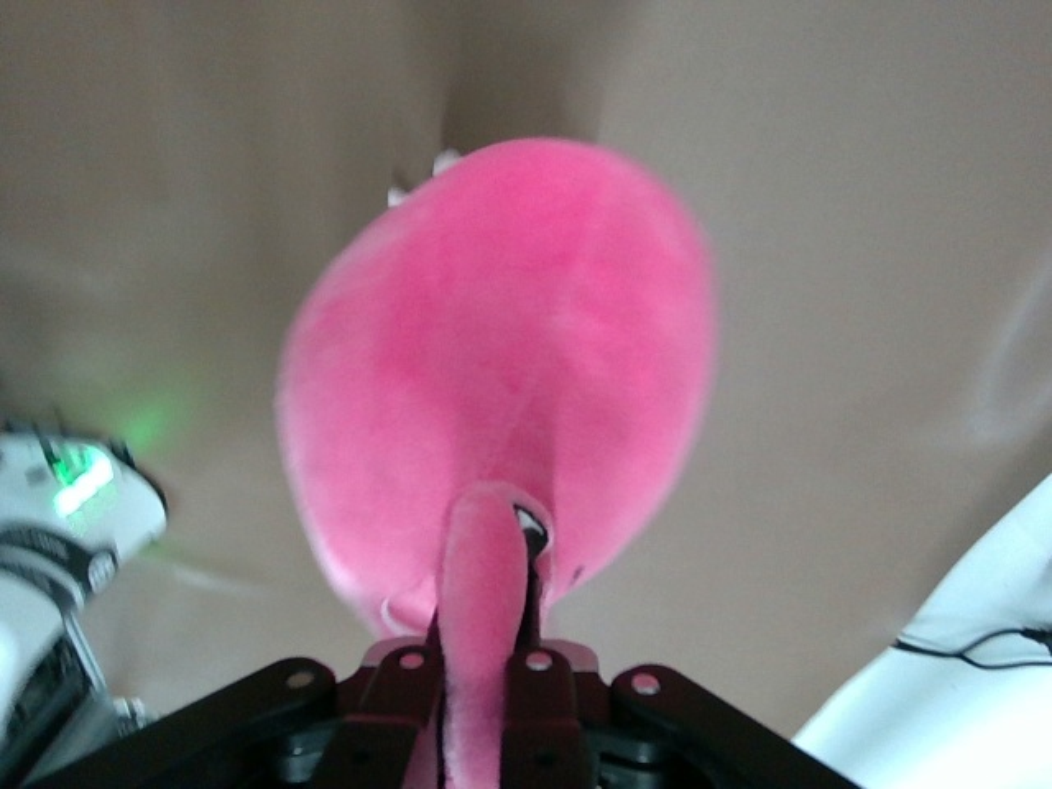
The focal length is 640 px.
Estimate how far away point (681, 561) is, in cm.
75.2
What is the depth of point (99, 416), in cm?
75.4
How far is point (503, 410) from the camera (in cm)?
15.7
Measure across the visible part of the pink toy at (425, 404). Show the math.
Physical size: about 11.5 cm
Endpoints: (295, 327), (639, 530)
Size in pixels = sqrt((639 - 295)^2 + (530 - 327)^2) = 399 px
